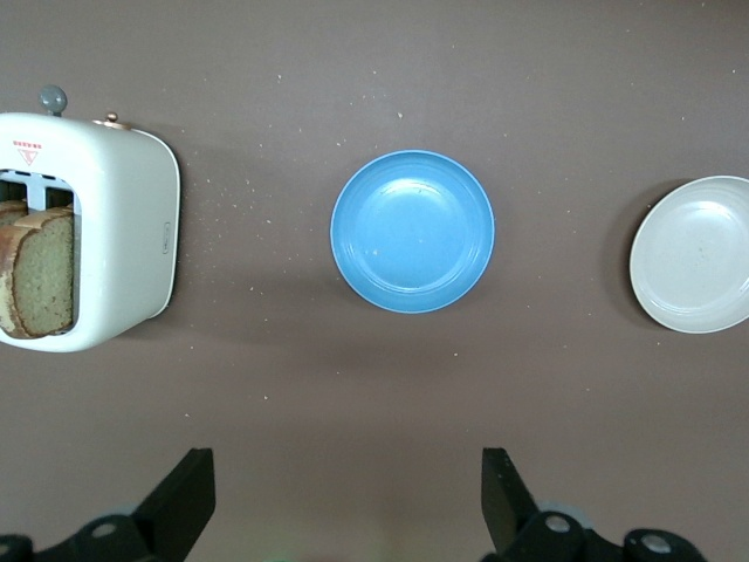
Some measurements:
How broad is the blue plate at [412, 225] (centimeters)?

19.9 cm

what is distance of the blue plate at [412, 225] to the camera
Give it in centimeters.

56.6 cm

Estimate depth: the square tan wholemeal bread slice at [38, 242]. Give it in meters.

0.374 m

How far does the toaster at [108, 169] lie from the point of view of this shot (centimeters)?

41.0 cm

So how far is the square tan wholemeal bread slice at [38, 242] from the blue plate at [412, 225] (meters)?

0.380 m

